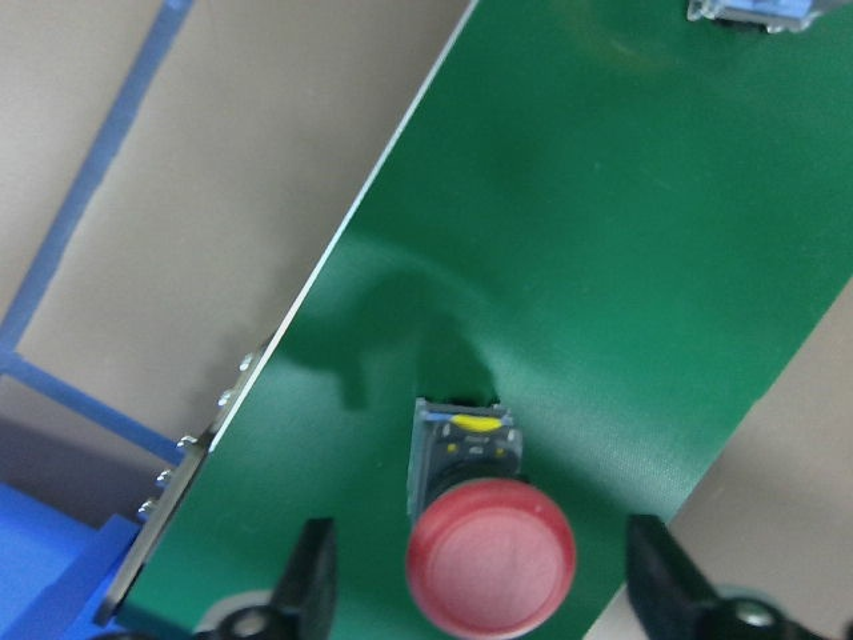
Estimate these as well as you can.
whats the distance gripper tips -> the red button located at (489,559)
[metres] 0.016 metres
